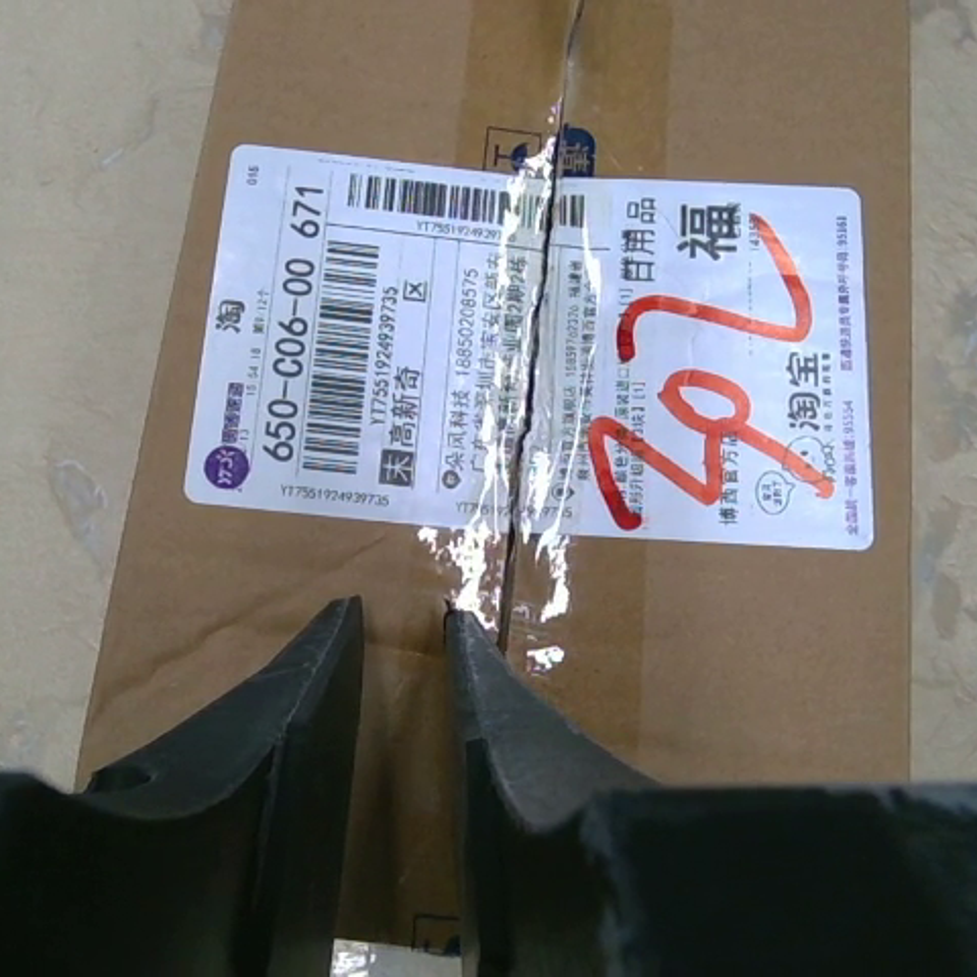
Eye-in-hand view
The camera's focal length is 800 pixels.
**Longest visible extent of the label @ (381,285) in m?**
My estimate is 0.129m.

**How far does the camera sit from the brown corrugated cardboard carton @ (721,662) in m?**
Close to 0.142m.

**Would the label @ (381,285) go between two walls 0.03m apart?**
no

